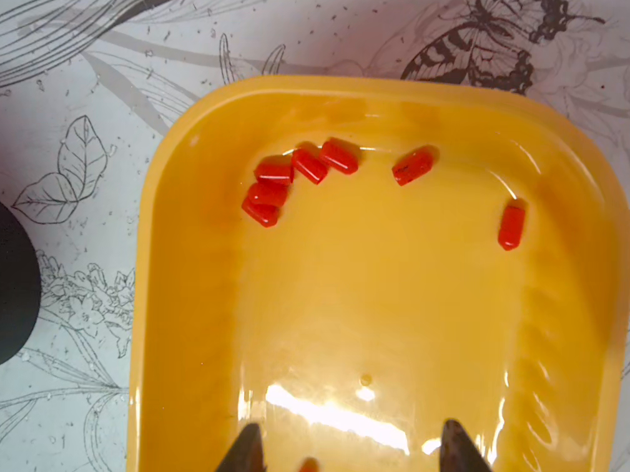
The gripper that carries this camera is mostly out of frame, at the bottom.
Query: how far from the yellow tray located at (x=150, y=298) are the gripper tips right now
[centimeters] Use a full sentence.
Result: Measured from the fingertips, the yellow tray is 9.7 centimeters away.
